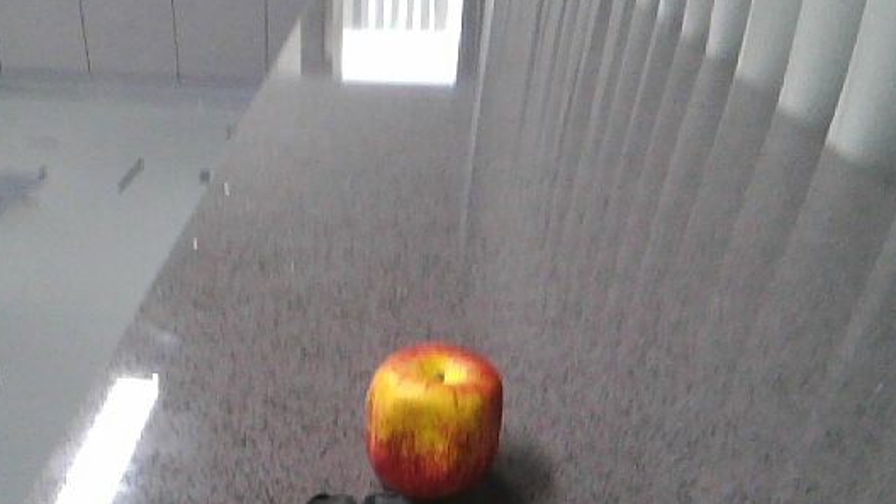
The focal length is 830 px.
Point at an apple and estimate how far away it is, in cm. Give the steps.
Location: (435, 391)
Opposite edges: (434, 341), (434, 496)
Size in pixels = 496 - 341 = 155 px
Physical size ≈ 7.8 cm
Depth = focal length * physical size / size in pixels = 830 * 7.8 / 155 = 41.8 cm
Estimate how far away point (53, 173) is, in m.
3.096
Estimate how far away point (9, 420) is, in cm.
184.8
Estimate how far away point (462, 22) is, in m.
1.426
